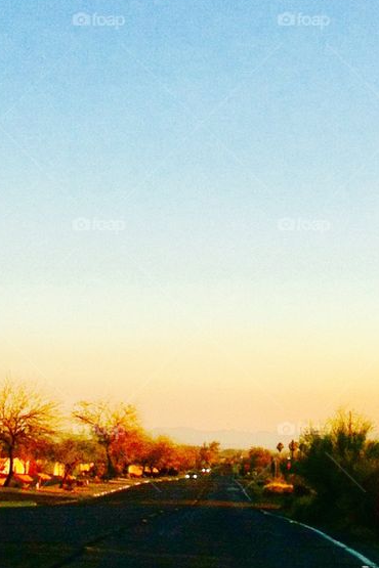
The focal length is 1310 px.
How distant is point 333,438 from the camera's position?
5762cm

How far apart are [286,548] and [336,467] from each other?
27001mm

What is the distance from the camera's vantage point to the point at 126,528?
111 feet

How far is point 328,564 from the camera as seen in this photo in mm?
22318

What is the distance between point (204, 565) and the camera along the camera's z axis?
21.1 m

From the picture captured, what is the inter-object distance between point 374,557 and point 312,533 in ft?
37.6

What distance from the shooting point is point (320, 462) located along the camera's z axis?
2233 inches

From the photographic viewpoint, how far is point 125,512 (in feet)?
156

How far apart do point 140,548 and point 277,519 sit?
25.2m

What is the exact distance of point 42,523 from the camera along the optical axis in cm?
3500

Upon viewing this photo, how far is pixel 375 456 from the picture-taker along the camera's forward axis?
179 feet

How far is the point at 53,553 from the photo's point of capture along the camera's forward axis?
22631mm

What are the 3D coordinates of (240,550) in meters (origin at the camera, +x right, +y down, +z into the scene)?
(1.00, 5.19, 26.16)

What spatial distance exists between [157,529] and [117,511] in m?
15.0

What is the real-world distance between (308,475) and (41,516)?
63.3 ft

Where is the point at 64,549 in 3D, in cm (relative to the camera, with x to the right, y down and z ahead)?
(-223, 471, 2392)

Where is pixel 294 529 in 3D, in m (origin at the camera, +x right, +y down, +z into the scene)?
(3.08, 7.15, 38.89)

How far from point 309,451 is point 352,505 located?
12.7 m
